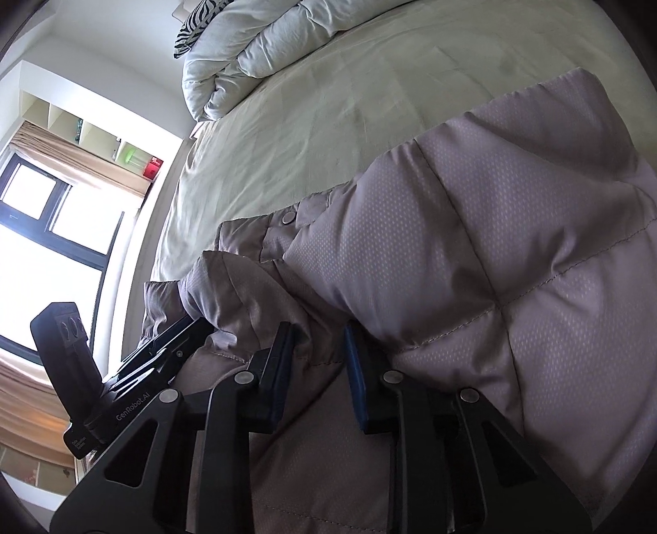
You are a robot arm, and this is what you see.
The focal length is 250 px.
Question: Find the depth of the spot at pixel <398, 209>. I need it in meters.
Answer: 0.084m

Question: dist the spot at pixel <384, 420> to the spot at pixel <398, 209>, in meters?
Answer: 0.069m

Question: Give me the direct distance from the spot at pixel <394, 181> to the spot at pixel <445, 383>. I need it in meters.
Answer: 0.077m

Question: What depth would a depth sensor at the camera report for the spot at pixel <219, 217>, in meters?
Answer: 0.363m

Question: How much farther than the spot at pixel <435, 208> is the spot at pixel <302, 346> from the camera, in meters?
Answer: 0.037m

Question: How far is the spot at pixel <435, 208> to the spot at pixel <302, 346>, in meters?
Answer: 0.085m

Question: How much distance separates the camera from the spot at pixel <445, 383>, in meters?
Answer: 0.078m

